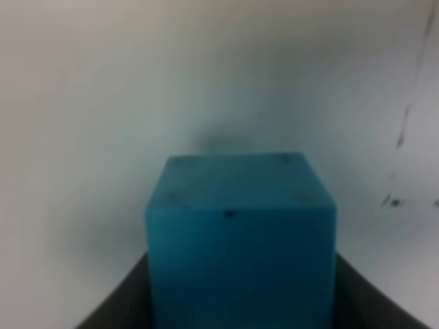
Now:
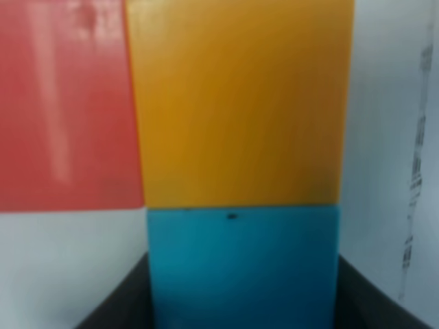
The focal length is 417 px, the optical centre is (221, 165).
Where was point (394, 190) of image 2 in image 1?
out of view
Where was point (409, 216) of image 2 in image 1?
out of view
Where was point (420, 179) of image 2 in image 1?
out of view
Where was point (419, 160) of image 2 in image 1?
out of view
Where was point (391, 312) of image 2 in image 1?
on the gripper
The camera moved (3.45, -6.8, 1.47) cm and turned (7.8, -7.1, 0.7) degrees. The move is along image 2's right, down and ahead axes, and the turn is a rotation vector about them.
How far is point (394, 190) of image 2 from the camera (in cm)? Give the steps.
In image 1: out of view, so can't triangulate
Depth by eye ~ 12.2 cm
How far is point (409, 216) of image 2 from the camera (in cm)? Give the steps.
In image 1: out of view, so can't triangulate
Depth by eye ~ 12.4 cm
